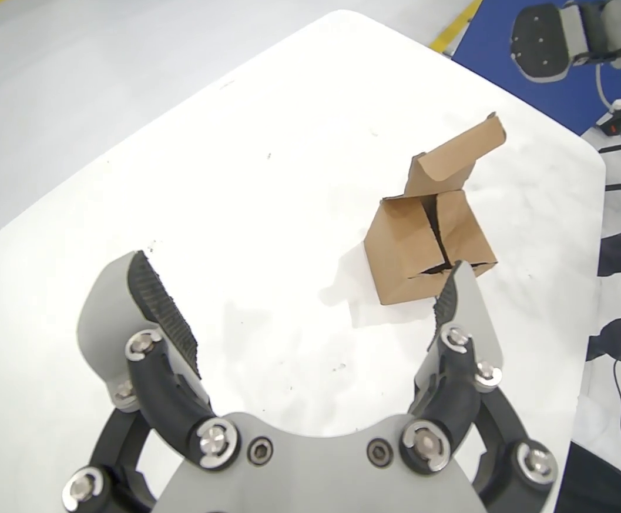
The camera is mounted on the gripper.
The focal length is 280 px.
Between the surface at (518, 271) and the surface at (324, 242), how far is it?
24.7 cm.

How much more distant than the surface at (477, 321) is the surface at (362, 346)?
18.3 cm.

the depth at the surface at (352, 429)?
24.2 cm.

